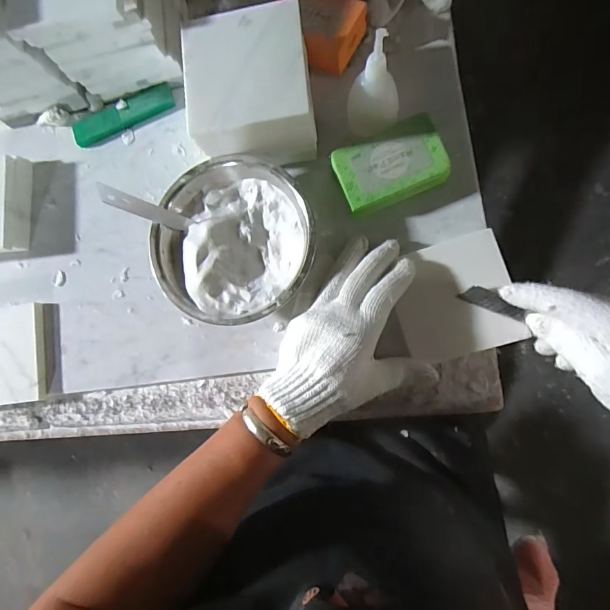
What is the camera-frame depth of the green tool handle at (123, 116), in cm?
41.5
